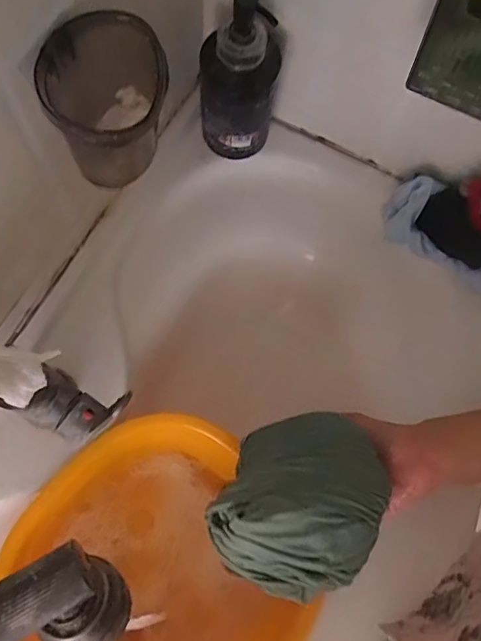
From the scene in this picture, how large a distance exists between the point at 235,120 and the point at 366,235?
19.9cm

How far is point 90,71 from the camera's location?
412 mm

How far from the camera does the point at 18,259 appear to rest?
45.5cm

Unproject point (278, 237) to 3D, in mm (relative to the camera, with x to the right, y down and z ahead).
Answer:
(47, -105, 651)

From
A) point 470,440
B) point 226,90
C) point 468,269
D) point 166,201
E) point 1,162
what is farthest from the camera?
point 166,201

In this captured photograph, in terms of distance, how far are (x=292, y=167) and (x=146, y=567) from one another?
0.48m

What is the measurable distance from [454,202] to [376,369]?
22.5cm

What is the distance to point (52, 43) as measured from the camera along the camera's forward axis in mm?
352

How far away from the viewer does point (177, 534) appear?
55.7 centimetres

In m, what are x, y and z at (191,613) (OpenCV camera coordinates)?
(-0.050, 0.300, 0.524)

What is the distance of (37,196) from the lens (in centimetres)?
43.3

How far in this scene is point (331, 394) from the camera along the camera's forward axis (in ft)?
2.33

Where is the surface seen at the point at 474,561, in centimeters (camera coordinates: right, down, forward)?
(21.3, 22.0, 47.3)

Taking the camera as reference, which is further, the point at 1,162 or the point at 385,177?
the point at 385,177

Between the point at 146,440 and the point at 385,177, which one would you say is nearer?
the point at 146,440

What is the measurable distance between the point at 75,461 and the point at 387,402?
0.40m

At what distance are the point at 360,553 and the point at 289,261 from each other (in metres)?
0.36

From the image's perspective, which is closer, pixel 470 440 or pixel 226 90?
pixel 470 440

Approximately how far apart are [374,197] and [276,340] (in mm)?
234

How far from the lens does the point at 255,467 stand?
1.416ft

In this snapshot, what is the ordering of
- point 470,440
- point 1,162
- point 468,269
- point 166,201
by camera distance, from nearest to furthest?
point 1,162 < point 470,440 < point 468,269 < point 166,201

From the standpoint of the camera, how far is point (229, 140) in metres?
0.58

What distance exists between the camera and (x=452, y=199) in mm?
593
